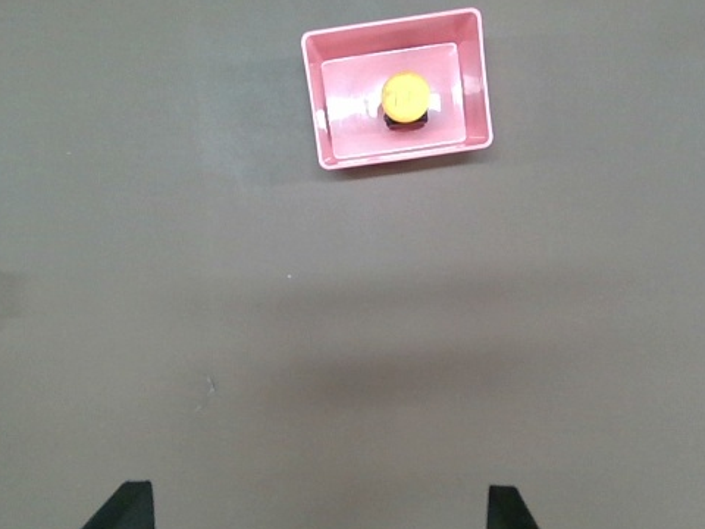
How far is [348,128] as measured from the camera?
0.537 m

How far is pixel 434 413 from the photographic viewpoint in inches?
22.54

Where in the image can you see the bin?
(397, 152)

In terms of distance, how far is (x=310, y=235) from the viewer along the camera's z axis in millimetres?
552

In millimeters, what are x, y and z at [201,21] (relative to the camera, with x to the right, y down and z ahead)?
(-137, -220, 528)

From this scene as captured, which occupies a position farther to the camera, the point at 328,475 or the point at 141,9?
the point at 328,475

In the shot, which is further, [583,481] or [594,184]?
[583,481]

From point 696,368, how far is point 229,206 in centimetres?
49.3

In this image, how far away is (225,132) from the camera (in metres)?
0.541

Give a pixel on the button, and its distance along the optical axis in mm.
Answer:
[406, 96], 455 mm

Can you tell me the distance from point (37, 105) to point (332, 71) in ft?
0.912

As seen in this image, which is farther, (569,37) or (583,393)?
(583,393)

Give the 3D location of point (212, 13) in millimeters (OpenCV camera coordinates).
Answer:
(-127, -227, 528)

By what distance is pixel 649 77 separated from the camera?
0.526 m

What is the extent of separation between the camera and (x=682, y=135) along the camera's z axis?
53.2cm

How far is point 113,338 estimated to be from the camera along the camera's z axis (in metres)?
0.569

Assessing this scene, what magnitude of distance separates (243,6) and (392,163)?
0.641 feet

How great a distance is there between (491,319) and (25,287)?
0.462 m

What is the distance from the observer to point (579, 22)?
52.2 centimetres
